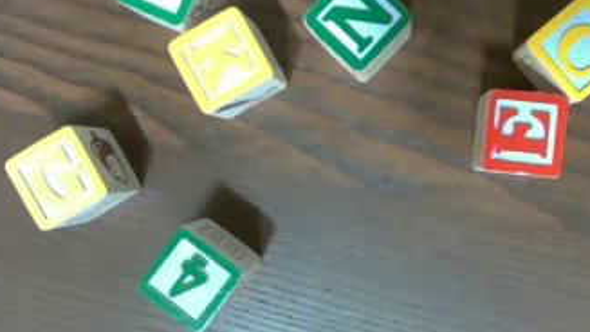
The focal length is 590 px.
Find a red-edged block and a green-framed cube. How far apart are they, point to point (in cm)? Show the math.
Red-edged block: pixel (520, 123), depth ≈ 21.3 cm
Green-framed cube: pixel (356, 20), depth ≈ 21.3 cm
Offset across the image ≈ 7.0 cm
Depth offset = 21.3 − 21.3 = 0.0 cm
Distance = √(offset across the image² + depth offset²) = √(7.0² + 0.0²) = 7.0 cm
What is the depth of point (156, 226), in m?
0.247
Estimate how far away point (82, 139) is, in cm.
21.9
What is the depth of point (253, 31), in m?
0.217
